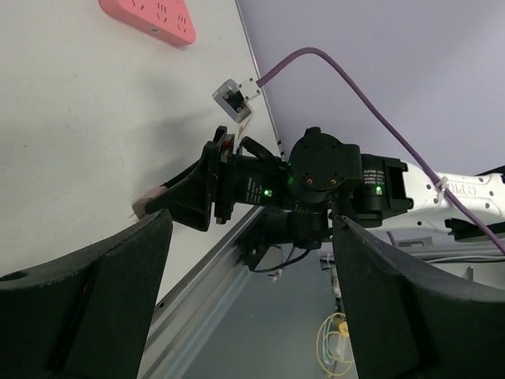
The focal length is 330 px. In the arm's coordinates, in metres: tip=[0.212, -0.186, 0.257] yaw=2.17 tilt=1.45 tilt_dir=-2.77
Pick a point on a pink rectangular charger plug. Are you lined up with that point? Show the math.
Pink rectangular charger plug: at (150, 5)
Spot straight below the gripper: left of the picture
Error right in the picture ≈ 0.058 m
Error up in the picture ≈ 0.344 m
Picture right, in the arm's axes = (cos(yaw), sin(yaw)) = (cos(2.17), sin(2.17)) = (-0.564, 0.826)
Picture up, in the arm's axes = (-sin(yaw), cos(yaw)) = (-0.826, -0.564)
Move = error right × picture right + error up × picture up = 0.058 × (-0.564, 0.826) + 0.344 × (-0.826, -0.564) = (-0.317, -0.146) m
New position = tip + move = (0.212, -0.186) + (-0.317, -0.146) = (-0.105, -0.332) m
Length of the move = √((-0.317)² + (-0.146)²) = 0.349 m
Lined up (within 0.02 m)? 0.349 ≥ 0.02, so no
